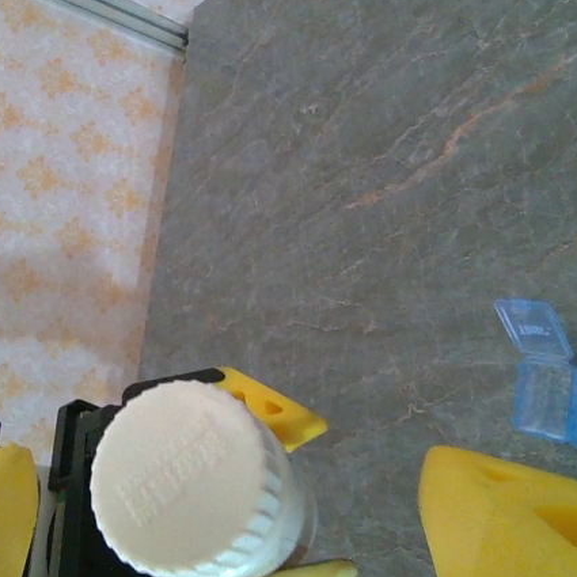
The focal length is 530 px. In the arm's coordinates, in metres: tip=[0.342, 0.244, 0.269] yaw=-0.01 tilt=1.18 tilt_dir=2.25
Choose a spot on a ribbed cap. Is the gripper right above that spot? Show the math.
Ribbed cap: pixel (194, 484)
Where the gripper would land: right of the picture
Error right in the picture: about -0.020 m
Error up in the picture: about -0.003 m
Picture right, in the arm's axes = (cos(yaw), sin(yaw)) = (cos(-0.01), sin(-0.01)) = (1.000, -0.010)
Picture up, in the arm's axes = (-sin(yaw), cos(yaw)) = (0.010, 1.000)
Move = error right * picture right + error up * picture up = -0.020 * (1.000, -0.010) + (-0.003) * (0.010, 1.000) = (-0.020, -0.003) m
New position = tip + move = (0.342, 0.244) + (-0.020, -0.003) = (0.322, 0.241) m
Distance to move = sqrt((-0.020)^2 + (-0.003)^2) = 0.02022 m
Lined up (within 0.02 m)? 0.02022 >= 0.02, so no
